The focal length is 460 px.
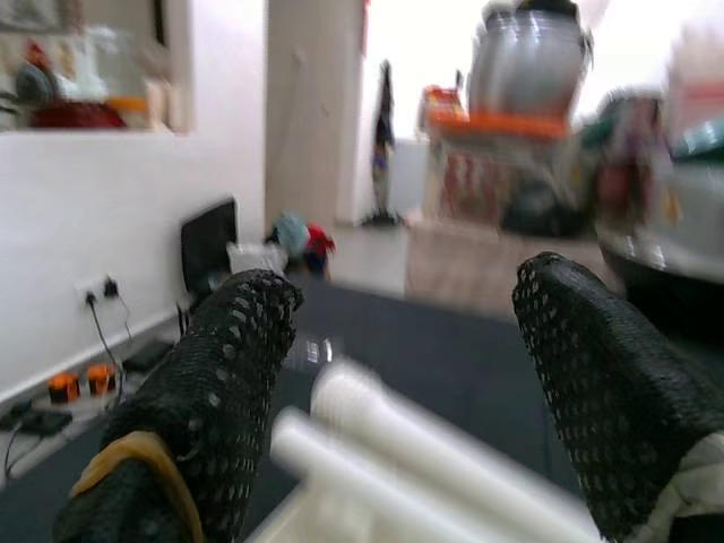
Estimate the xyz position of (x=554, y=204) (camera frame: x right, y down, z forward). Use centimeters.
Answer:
(40.7, -13.6, 94.6)

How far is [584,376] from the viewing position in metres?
0.07

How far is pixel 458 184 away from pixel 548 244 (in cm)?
23.0

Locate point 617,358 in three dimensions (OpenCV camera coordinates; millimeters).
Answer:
(37, 13, 65)

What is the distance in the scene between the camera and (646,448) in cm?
5.9

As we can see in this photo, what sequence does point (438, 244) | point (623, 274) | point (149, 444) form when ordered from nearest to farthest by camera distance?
point (149, 444) → point (623, 274) → point (438, 244)

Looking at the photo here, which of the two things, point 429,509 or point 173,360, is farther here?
point 429,509

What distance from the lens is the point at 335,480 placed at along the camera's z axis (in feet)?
0.82

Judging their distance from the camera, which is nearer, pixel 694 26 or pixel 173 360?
pixel 173 360

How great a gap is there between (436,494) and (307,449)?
77 mm

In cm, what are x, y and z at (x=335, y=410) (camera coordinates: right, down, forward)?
(-1.5, 8.7, 28.1)

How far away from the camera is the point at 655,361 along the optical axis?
0.06 metres

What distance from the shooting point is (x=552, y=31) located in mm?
951

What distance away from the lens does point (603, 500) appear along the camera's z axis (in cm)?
6.7

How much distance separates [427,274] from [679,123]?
1.916 ft

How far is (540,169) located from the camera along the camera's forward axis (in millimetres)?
936

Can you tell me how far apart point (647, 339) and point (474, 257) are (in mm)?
973

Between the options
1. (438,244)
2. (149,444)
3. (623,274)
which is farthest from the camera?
(438,244)

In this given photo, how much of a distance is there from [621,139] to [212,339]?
3.424ft

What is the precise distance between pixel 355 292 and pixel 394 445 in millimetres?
396

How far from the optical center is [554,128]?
0.91 metres

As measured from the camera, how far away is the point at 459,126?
970 millimetres

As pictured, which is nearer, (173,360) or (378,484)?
(173,360)
